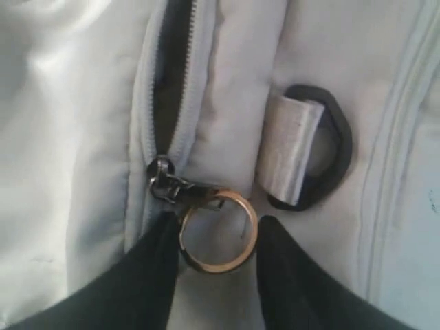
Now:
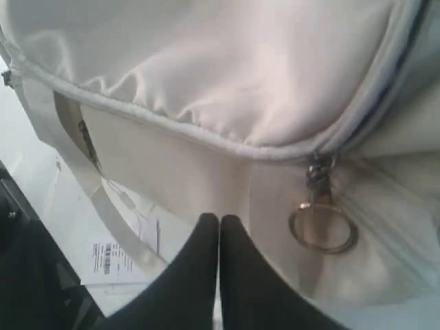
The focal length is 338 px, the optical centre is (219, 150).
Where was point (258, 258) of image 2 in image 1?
on the gripper
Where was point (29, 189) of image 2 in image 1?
out of view
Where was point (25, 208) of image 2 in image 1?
out of view
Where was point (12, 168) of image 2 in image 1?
out of view
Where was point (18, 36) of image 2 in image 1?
out of view
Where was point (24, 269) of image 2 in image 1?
out of view
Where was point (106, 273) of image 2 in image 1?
out of view
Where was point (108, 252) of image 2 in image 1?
out of view
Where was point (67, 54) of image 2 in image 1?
out of view
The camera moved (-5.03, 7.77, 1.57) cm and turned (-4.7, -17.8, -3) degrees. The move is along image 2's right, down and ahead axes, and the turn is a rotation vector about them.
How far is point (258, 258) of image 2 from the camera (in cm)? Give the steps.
Match in image 1: it moves with the camera, so can't triangulate
Estimated depth ≈ 8.8 cm
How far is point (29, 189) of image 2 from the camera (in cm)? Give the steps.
Match in image 1: out of view, so can't triangulate
Estimated depth ≈ 50.3 cm
